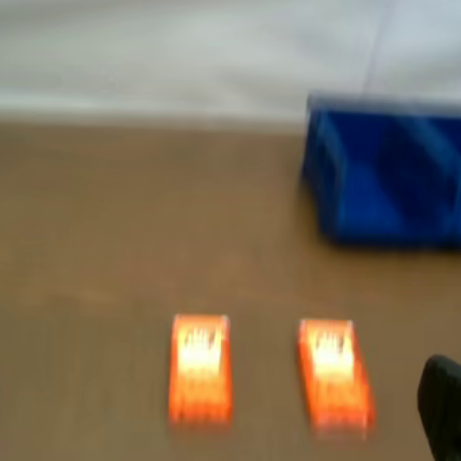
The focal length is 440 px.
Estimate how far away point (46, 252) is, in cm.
36.8
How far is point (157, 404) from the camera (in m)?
0.260
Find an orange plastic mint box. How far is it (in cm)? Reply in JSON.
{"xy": [199, 387], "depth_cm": 25.6}
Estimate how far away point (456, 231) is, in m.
0.354
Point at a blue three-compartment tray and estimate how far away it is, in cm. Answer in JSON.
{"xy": [431, 176], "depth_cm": 37.9}
